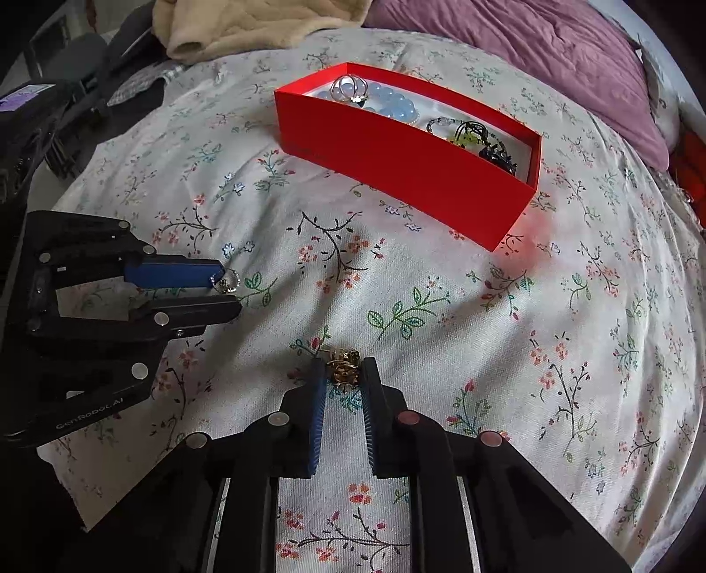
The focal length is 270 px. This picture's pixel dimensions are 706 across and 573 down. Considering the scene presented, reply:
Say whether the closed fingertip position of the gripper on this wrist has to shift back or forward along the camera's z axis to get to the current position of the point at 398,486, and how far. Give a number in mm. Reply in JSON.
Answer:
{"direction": "back", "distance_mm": 31}

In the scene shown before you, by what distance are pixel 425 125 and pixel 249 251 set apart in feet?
0.495

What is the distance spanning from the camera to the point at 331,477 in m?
0.100

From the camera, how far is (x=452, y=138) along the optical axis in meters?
0.157

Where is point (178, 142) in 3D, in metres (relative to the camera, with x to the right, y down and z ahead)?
(-0.180, -0.168, 0.217)

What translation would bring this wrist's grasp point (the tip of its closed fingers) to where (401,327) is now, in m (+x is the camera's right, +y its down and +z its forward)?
(0.027, -0.021, 0.005)

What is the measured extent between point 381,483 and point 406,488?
1.2 cm

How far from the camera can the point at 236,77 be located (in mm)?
329

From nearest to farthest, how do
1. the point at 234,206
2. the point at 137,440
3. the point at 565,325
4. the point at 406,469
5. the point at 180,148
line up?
the point at 406,469, the point at 137,440, the point at 565,325, the point at 234,206, the point at 180,148

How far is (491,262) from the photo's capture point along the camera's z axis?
0.152 m

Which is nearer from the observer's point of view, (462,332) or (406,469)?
(406,469)

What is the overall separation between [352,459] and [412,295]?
0.285 feet

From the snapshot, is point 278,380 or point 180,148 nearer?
point 278,380

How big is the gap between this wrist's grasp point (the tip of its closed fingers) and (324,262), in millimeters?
60

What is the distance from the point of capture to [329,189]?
173 millimetres

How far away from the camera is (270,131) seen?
0.201m

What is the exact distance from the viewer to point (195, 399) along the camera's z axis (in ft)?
0.369

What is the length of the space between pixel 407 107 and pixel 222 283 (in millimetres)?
177

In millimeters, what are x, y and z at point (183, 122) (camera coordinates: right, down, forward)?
(-207, -224, 247)

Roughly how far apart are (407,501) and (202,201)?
0.723 ft

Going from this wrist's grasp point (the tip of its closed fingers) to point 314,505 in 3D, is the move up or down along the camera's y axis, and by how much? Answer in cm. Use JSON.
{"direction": "down", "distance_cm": 5.4}

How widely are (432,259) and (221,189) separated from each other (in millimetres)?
153

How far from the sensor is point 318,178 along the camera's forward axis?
180mm

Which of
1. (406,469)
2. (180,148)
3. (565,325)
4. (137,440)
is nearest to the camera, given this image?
(406,469)

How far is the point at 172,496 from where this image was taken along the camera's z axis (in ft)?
0.140

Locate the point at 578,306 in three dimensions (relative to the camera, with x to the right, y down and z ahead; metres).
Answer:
(0.154, 0.006, 0.130)

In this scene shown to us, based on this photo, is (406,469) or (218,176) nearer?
(406,469)
